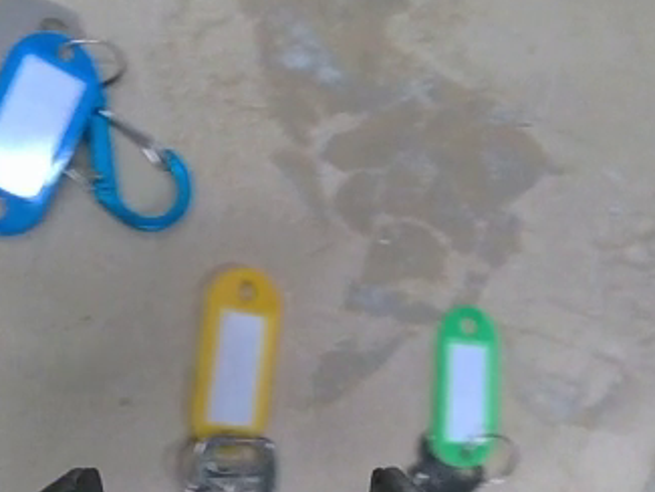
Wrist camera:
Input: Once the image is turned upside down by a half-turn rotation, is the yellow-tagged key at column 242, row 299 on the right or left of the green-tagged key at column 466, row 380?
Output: Right.
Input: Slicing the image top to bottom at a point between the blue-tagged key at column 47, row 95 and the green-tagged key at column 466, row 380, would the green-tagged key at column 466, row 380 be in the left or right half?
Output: Right.
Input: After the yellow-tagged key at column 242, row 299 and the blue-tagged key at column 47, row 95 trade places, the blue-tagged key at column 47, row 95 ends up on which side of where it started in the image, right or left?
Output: Right.
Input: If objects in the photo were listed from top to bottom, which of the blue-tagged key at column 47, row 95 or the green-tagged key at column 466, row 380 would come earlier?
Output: The blue-tagged key.
